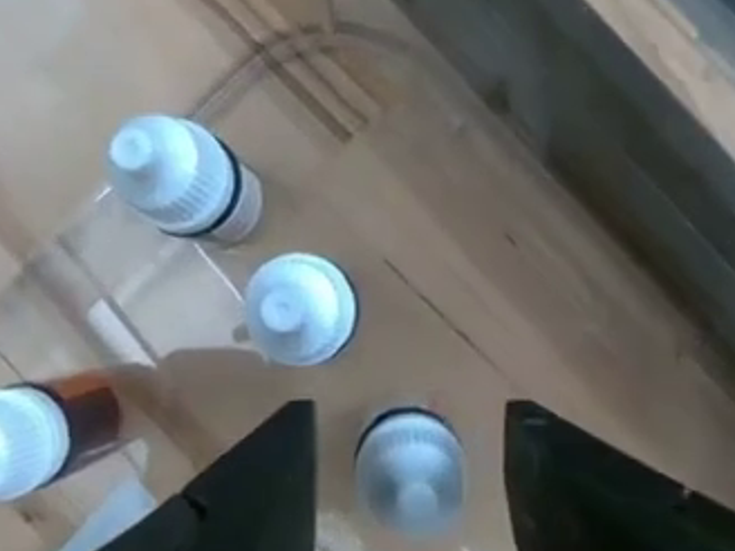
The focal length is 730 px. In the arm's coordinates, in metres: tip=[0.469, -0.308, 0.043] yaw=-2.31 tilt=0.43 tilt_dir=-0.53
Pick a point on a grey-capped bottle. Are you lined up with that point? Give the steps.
Grey-capped bottle: at (406, 464)
Spot straight below the gripper: (418, 427)
Gap right in the picture ~ -0.002 m
Gap up in the picture ~ -0.005 m
Picture right, in the arm's axes = (cos(yaw), sin(yaw)) = (cos(-2.31), sin(-2.31)) = (-0.674, -0.739)
Picture up, in the arm's axes = (-sin(yaw), cos(yaw)) = (0.739, -0.674)
Move = gap right * picture right + gap up * picture up = -0.002 * (-0.674, -0.739) + (-0.005) * (0.739, -0.674) = (-0.002, 0.005) m
Target = tip + move = (0.469, -0.308) + (-0.002, 0.005) = (0.467, -0.303) m
Distance to move = sqrt((-0.002)**2 + 0.005**2) = 0.005 m
Lined up (within 0.02 m)? 0.005 < 0.02, so yes
